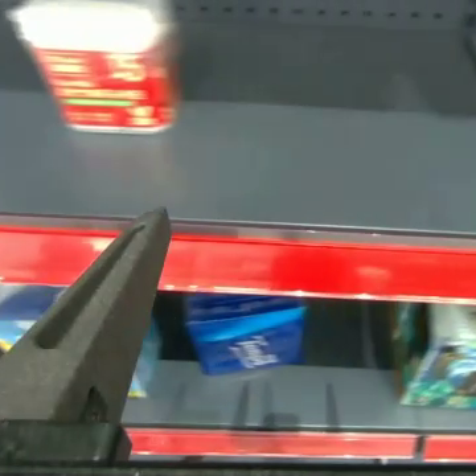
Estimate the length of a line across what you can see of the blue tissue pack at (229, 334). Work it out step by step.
True size ≈ 14.2 cm
Opposite edges: (191, 334), (302, 334)
Apparent size = 302 − 191 = 111 px
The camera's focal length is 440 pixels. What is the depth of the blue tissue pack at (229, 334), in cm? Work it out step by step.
Depth = focal length × true size / apparent size = 440 × 14.2 / 111 = 56.3 cm
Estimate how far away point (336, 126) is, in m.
0.34
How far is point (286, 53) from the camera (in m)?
0.42
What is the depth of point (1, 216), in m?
0.27
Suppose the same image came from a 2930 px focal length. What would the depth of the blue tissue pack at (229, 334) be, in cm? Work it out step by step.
Depth = focal length × true size / apparent size = 2930 × 14.2 / 111 = 374.8 cm
